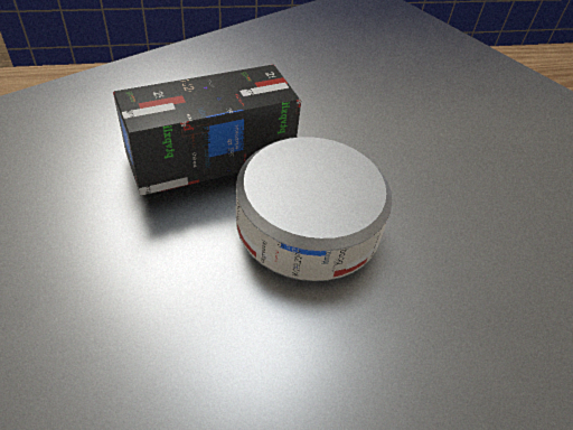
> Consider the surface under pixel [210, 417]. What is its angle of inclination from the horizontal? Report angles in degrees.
0 degrees
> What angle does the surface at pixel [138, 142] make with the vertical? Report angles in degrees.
0 degrees
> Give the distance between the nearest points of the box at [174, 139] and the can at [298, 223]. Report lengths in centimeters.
1.2 centimetres
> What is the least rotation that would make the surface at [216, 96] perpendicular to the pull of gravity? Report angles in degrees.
0 degrees
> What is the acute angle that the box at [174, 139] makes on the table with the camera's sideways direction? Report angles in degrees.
24 degrees
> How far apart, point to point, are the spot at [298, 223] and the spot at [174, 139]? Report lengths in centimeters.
8.8 centimetres
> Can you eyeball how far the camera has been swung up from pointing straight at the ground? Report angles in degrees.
42 degrees
